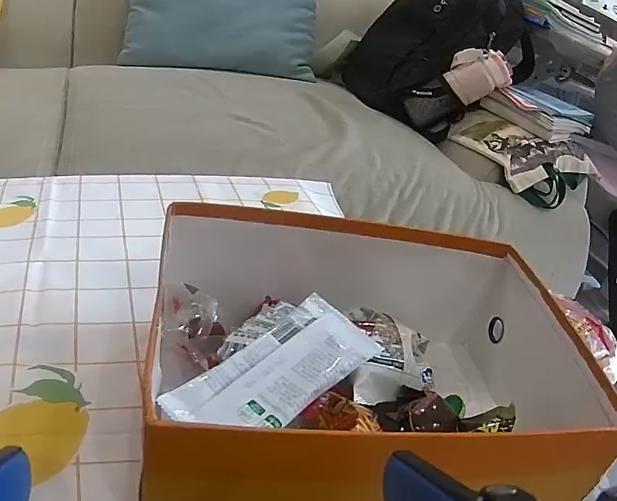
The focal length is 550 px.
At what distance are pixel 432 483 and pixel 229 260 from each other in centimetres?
33.4

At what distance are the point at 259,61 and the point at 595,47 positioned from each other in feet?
2.64

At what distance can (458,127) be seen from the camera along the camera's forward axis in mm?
1133

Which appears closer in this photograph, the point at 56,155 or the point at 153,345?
the point at 153,345

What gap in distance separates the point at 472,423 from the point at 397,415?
0.06 meters

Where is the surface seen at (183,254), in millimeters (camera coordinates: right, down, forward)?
(-96, 2, 416)

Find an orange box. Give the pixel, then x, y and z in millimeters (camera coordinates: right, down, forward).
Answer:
[262,489], at (-20, 118, 254)

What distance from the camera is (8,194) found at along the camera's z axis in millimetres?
596

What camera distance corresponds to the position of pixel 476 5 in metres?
1.08

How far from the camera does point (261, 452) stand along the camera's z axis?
0.24 metres

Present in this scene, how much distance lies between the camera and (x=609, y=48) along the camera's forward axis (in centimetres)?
115.2

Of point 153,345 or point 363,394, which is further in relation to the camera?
point 363,394

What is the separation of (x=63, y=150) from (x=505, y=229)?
2.540ft

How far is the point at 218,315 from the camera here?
17.72 inches

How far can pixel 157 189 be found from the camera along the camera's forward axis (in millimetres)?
673

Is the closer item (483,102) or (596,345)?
(596,345)

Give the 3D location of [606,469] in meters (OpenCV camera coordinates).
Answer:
(0.205, 0.134, 0.307)

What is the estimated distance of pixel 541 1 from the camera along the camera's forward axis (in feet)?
3.71
